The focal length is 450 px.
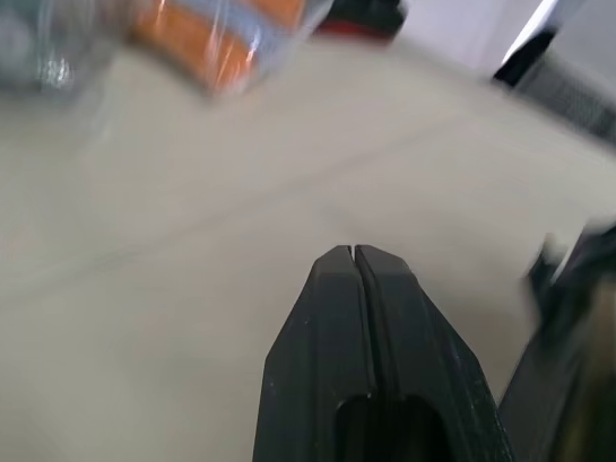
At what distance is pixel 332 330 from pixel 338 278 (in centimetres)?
1.2

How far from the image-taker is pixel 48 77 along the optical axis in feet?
0.866

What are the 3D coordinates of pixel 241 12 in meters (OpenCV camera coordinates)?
(-0.057, -0.188, 0.380)

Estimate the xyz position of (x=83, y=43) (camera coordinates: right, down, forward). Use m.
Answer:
(-0.151, -0.126, 0.296)

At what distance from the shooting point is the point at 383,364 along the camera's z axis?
6.1cm

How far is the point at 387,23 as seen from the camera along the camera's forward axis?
623 mm

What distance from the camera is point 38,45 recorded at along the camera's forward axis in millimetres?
259

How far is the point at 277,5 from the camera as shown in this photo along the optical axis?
15.74 inches

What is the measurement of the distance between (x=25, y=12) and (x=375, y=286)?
0.285 m

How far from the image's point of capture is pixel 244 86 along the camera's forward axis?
0.373 metres

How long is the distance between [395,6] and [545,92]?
16.53 inches

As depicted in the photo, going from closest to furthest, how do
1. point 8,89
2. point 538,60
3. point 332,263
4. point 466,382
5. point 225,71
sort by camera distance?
point 466,382, point 332,263, point 8,89, point 225,71, point 538,60

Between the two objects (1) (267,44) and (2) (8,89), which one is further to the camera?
(1) (267,44)

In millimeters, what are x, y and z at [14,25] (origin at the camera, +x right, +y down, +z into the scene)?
(-166, -117, 249)

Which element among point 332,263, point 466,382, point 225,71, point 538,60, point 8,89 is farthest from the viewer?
point 538,60

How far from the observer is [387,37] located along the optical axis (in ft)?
2.172

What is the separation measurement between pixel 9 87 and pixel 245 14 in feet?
0.675

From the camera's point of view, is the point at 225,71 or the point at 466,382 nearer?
the point at 466,382

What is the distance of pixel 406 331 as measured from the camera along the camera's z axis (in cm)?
6.5

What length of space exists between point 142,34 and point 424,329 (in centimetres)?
37.6

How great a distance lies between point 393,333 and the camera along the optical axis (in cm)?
6.4

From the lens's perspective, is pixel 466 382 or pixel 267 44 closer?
pixel 466 382
